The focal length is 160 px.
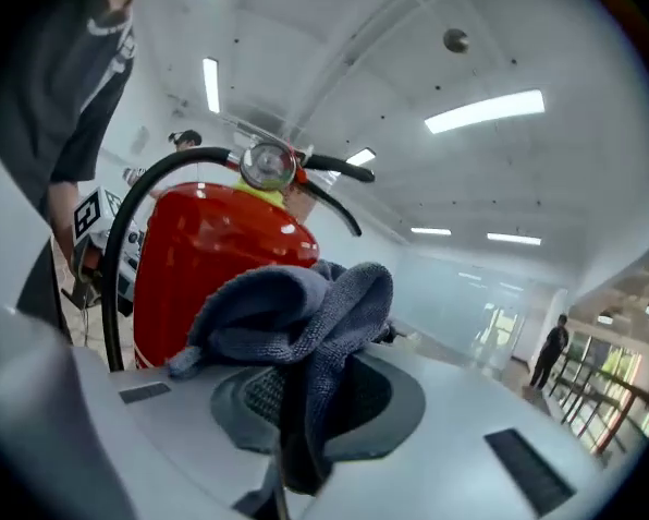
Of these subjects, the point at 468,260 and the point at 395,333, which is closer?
the point at 395,333

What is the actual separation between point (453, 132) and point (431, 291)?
418.4 centimetres

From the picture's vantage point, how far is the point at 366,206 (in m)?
4.616

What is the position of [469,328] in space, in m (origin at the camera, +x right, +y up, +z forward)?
(3.725, -1.768, 3.243)

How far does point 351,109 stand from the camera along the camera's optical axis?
2249 millimetres

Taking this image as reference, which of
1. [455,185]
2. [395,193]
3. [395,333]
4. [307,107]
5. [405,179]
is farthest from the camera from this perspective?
[395,193]

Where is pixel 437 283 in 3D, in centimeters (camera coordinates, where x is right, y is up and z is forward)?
(343.4, -73.7, 443.7)

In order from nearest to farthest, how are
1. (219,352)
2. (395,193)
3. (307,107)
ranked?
(219,352)
(307,107)
(395,193)

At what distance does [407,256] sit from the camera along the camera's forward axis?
557.8 centimetres

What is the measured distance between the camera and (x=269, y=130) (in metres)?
3.089

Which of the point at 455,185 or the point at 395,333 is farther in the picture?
the point at 455,185

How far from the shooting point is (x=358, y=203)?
4.510 metres

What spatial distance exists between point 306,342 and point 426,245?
6165mm

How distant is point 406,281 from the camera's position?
528.1cm

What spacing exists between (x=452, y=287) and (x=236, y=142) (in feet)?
22.189

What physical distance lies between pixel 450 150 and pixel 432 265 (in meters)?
3.507

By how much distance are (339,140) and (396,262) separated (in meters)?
4.456

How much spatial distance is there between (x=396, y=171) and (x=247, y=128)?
3545mm

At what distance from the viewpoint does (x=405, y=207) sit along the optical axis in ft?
16.308

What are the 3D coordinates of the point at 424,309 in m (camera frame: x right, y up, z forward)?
(3.032, -1.497, 4.476)

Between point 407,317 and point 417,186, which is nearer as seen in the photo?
point 417,186

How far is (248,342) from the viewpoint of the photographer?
3.07 inches

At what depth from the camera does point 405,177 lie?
3566 millimetres
